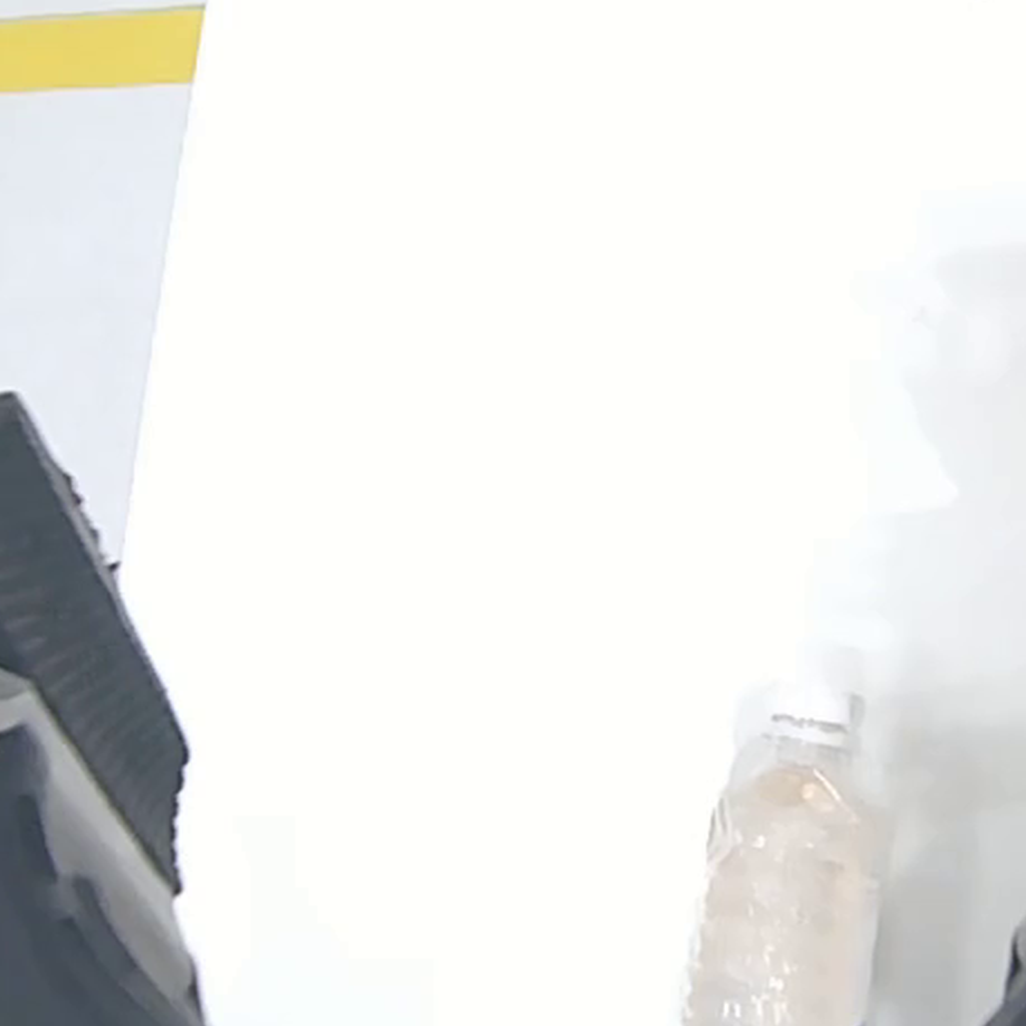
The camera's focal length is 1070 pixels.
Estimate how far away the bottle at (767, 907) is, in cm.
40.1
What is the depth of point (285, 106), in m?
0.511
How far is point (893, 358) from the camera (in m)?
0.440
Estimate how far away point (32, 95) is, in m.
1.269
